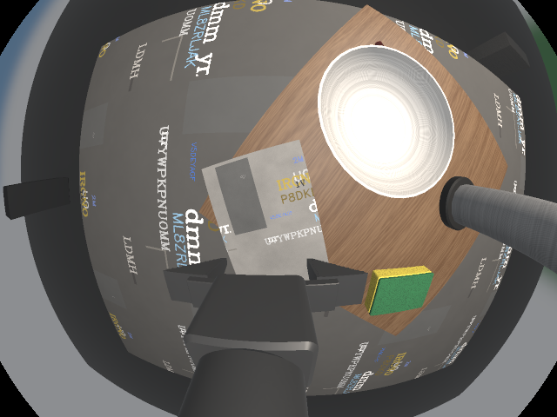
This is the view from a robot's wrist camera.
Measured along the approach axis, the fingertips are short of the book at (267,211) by 0.096 m.
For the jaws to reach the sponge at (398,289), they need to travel 0.189 m right, 0.092 m down and 0.067 m forward.
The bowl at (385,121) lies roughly 0.237 m from the fingertips.
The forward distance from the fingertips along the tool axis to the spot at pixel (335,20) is 0.108 m.
